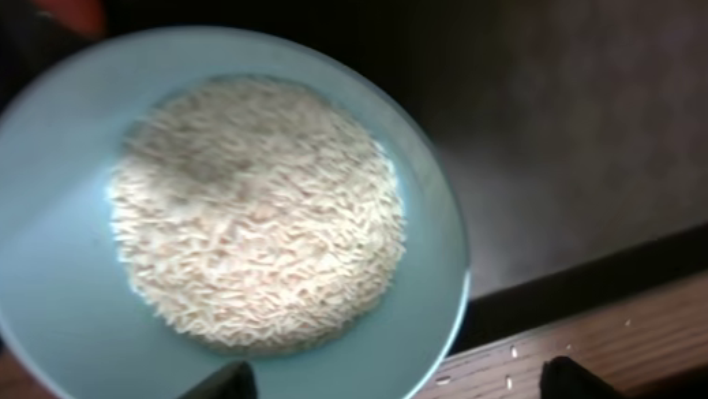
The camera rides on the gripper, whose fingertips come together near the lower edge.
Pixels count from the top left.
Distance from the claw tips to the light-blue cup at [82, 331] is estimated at 9.4 cm.
